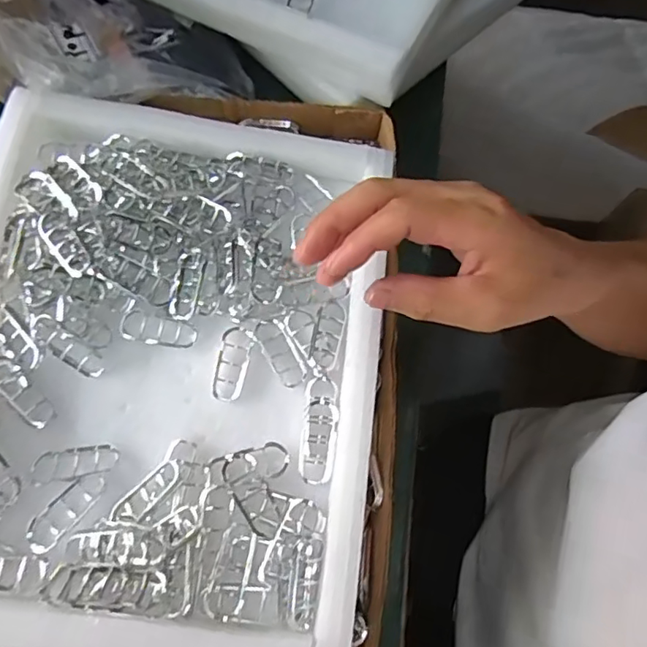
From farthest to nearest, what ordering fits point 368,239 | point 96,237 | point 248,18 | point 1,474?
point 248,18
point 96,237
point 1,474
point 368,239

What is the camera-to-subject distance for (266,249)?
0.405 metres

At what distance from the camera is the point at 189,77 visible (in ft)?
1.521

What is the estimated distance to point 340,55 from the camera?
0.416 meters

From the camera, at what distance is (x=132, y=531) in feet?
1.088

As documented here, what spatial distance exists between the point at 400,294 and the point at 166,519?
0.629 feet

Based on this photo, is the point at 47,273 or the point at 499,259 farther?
the point at 47,273

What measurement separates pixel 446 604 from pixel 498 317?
1.715 feet

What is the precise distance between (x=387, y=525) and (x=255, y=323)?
0.524 feet

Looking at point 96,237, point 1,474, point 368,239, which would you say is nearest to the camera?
point 368,239

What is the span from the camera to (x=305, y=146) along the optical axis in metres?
0.419

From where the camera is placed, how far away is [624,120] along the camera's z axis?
87.1 centimetres

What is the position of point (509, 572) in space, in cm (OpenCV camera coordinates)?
(14.6, 19.3, 44.3)

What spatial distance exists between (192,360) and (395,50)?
10.73 inches

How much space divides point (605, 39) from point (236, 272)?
89.8 cm

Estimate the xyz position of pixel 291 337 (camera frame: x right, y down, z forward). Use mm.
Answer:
(-22, 8, 389)

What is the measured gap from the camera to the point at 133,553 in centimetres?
32.8

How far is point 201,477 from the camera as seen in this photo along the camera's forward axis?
357mm

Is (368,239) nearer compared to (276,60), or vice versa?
(368,239)

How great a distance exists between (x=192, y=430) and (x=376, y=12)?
0.342 meters

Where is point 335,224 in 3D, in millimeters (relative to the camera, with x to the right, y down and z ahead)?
(6, -52, 285)

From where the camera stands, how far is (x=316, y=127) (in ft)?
1.537

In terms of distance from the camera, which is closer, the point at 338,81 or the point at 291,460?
the point at 291,460
